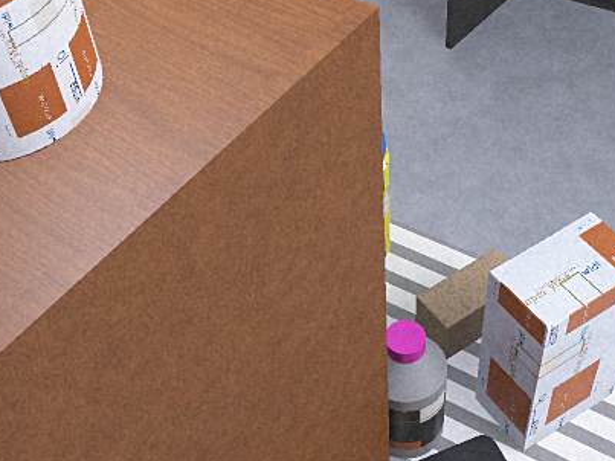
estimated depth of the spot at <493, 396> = 0.780 m
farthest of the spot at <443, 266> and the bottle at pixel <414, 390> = the spot at <443, 266>
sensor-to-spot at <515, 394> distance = 0.743 m
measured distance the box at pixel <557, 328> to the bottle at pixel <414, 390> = 0.118 m
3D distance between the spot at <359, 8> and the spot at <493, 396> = 0.430 m
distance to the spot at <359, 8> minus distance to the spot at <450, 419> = -0.365 m
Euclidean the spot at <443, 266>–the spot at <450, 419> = 0.162 m
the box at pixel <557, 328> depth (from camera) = 0.659 m
